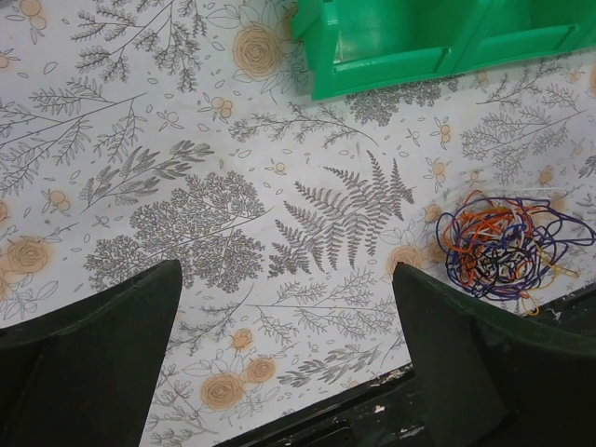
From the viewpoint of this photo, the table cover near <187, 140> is 29 centimeters away.
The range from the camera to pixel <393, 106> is 33 centimeters.
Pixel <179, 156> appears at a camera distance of 29 centimeters.
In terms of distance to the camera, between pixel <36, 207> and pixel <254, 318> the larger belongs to pixel <254, 318>.
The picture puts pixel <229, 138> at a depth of 30 centimeters.
